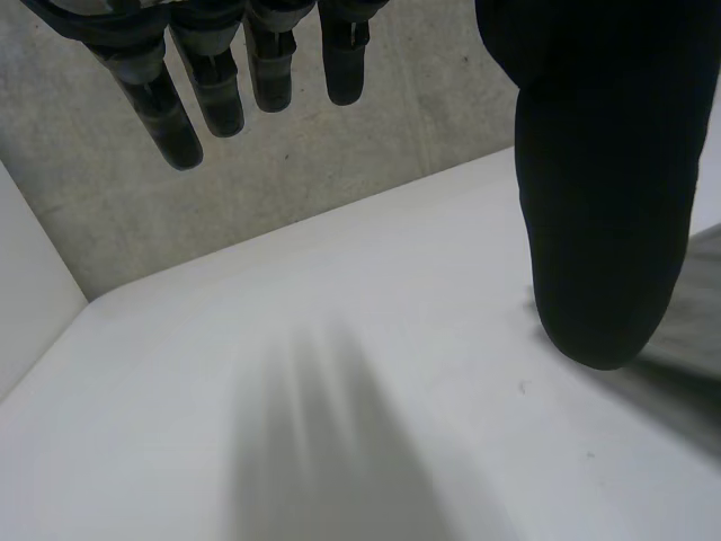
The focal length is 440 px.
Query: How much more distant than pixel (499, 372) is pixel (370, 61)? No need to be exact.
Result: Depth difference is 40cm.
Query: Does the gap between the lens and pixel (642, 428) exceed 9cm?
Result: Yes.
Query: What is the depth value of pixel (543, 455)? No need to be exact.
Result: Around 19cm.
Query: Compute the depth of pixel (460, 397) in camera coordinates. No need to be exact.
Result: It's 24cm away.
